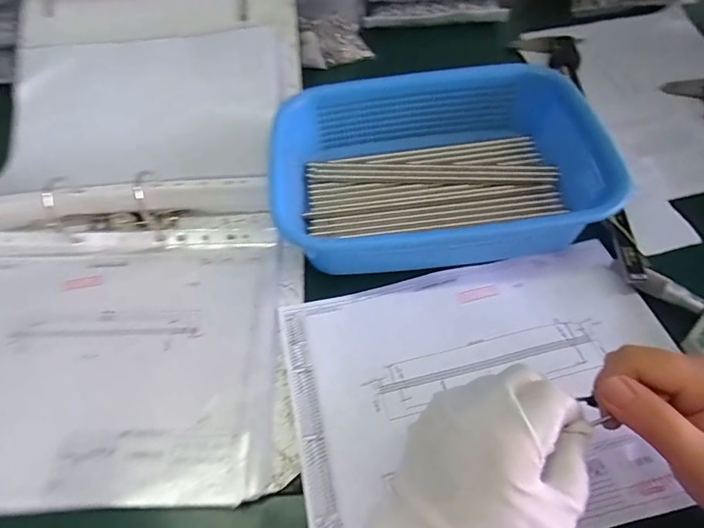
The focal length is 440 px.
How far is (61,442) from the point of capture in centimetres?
32.4

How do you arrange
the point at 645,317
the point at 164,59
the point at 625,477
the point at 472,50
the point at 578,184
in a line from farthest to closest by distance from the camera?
the point at 472,50 > the point at 164,59 > the point at 578,184 > the point at 645,317 > the point at 625,477

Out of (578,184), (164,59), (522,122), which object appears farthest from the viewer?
(164,59)

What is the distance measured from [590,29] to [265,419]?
2.067 feet

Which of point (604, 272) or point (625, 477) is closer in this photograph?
point (625, 477)

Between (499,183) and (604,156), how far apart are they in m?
0.10

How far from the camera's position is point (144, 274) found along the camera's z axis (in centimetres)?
40.3

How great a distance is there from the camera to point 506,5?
0.56m

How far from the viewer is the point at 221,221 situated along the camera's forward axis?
44.9 centimetres

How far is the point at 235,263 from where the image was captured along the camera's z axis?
406mm

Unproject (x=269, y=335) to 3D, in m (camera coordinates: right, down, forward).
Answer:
(-0.068, 0.059, 0.366)

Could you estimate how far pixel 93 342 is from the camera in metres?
0.37

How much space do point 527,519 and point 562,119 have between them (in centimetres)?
34.6

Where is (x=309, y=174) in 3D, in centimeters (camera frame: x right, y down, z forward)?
(-4.4, -9.2, 45.7)

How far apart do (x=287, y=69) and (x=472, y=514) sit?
18.71 inches

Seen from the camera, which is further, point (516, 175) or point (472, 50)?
point (472, 50)

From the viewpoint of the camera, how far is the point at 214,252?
413mm

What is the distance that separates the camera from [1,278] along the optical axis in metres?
0.41

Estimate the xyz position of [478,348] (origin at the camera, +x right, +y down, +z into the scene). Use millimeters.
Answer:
(101, 67, 354)

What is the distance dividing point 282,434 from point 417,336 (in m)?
0.13

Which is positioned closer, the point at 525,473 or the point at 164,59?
the point at 525,473

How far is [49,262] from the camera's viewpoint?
414 millimetres

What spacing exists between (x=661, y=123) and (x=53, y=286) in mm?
632
